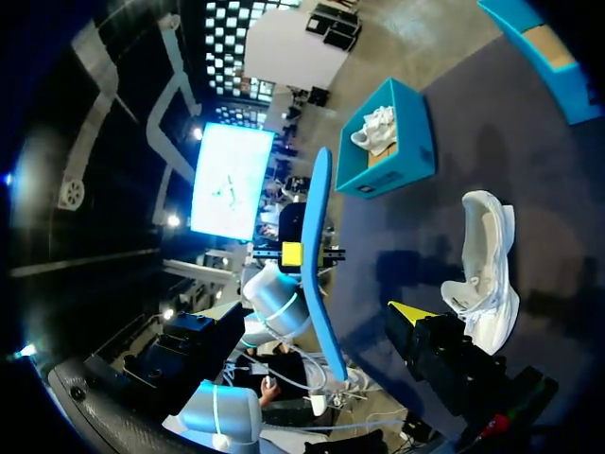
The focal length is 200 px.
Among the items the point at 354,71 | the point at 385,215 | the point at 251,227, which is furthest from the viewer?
the point at 354,71

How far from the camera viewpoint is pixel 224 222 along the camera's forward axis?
1719 millimetres

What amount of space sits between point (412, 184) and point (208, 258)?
649.6 cm

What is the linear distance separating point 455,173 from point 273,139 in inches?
60.69

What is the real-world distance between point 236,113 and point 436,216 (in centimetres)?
710.0

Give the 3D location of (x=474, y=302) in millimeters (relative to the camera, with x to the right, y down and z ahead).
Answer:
(235, 103, 213)

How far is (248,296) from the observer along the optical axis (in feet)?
1.396

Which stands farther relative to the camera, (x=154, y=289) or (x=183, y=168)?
(x=183, y=168)

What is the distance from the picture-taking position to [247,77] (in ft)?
14.645

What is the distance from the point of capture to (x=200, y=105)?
4.823 m

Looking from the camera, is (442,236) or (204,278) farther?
(204,278)

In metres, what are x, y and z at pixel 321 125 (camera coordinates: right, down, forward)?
(0.160, -2.805, 4.678)

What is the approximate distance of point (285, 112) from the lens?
571.5cm

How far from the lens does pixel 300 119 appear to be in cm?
586.7

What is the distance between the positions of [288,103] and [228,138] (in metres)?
5.368

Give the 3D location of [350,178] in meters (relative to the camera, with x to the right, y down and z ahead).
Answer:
(0.138, -0.218, 0.770)

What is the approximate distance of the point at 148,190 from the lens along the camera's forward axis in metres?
3.828

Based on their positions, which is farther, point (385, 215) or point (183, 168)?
point (183, 168)

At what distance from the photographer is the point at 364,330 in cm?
63.7

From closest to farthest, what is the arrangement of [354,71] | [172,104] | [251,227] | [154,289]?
[251,227] → [354,71] → [172,104] → [154,289]

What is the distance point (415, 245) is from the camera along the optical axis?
1.630 ft

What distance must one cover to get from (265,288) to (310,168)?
4.792 m

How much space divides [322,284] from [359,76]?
12.684ft
